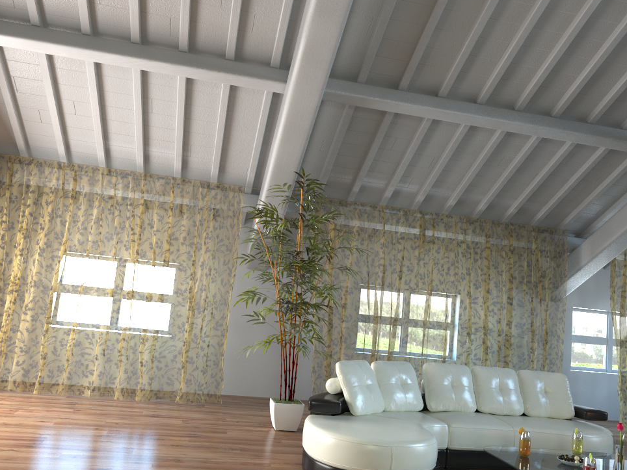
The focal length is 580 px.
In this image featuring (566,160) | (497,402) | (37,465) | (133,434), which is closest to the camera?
(37,465)

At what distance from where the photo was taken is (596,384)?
850 centimetres

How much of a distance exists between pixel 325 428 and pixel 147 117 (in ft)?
12.7

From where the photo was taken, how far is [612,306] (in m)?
15.6

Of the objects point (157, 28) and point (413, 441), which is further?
point (157, 28)

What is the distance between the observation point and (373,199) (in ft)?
24.2

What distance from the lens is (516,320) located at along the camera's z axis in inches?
490

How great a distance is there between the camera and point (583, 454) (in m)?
4.19

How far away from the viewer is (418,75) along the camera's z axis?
5690mm

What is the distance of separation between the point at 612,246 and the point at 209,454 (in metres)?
5.58

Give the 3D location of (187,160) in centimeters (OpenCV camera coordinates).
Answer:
(-146, -87, 673)

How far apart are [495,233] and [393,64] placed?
787 cm

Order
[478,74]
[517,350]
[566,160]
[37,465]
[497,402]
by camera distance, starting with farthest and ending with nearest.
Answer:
[517,350] → [566,160] → [478,74] → [497,402] → [37,465]

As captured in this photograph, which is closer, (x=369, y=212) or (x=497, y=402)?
(x=497, y=402)

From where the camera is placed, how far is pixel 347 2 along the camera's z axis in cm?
437

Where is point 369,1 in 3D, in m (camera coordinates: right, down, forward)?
(0.49, -2.02, 5.01)

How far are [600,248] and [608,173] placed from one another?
39.5 inches

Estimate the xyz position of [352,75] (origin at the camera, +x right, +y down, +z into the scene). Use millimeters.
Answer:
(380, -1572, 5680)

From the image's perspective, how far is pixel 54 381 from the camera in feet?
44.5

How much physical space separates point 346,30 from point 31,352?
12.0 metres

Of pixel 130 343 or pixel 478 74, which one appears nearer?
pixel 478 74

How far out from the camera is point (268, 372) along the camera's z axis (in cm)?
757

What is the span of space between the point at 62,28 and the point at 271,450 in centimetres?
413
